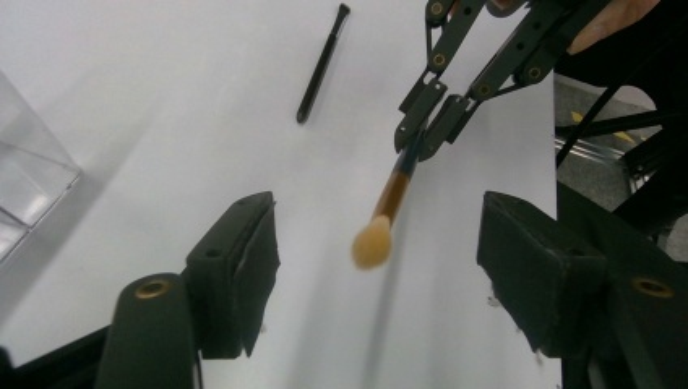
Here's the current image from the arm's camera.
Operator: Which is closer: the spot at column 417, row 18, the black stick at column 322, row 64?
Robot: the black stick at column 322, row 64
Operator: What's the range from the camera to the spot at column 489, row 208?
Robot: 9.3 cm
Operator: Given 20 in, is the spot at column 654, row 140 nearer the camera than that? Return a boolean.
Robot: false
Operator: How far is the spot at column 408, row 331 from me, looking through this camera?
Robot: 20.0 cm
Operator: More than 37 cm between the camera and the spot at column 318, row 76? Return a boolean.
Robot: false
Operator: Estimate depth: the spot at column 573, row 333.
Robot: 6.9 cm
